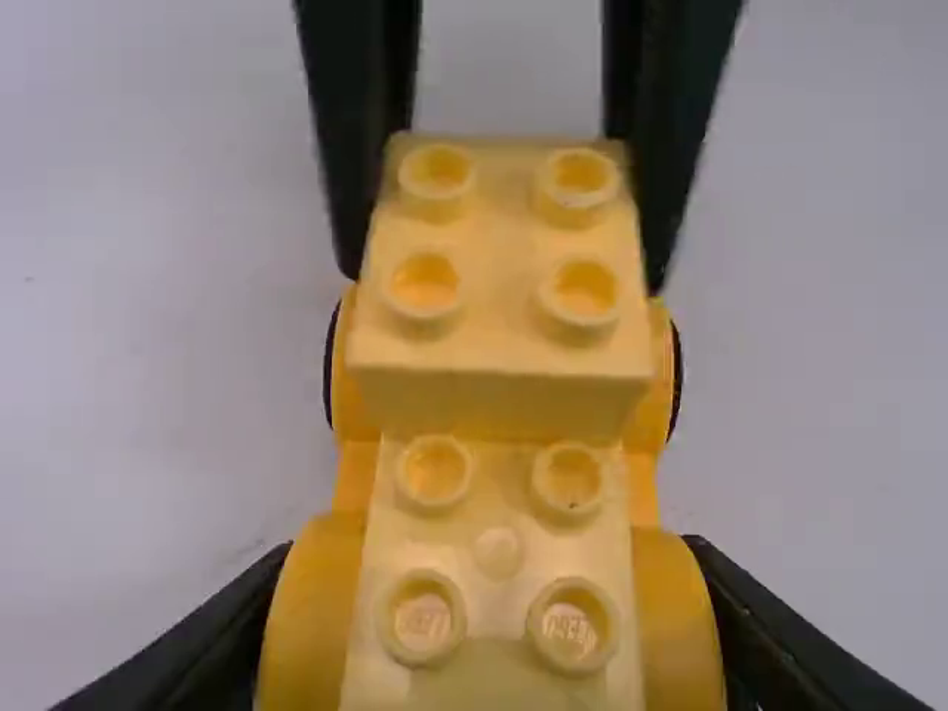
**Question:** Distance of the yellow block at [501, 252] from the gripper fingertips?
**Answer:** It measures 0.05 m.

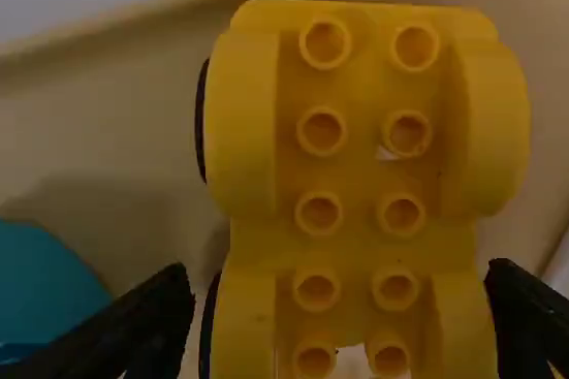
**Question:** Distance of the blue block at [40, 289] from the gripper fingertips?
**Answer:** It measures 0.06 m.

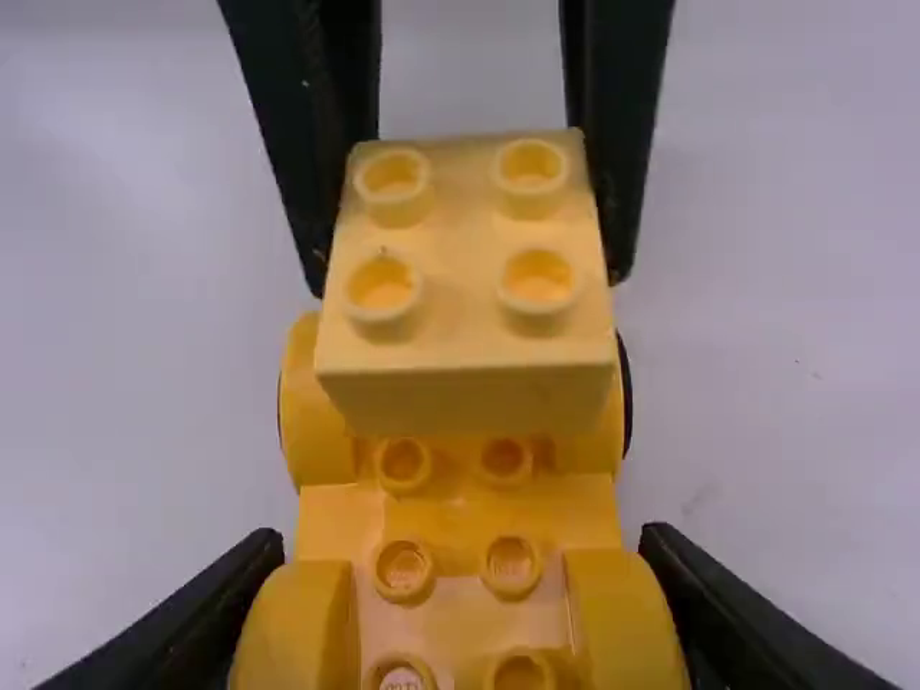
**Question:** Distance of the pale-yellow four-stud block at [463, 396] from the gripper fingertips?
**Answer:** It measures 0.04 m.

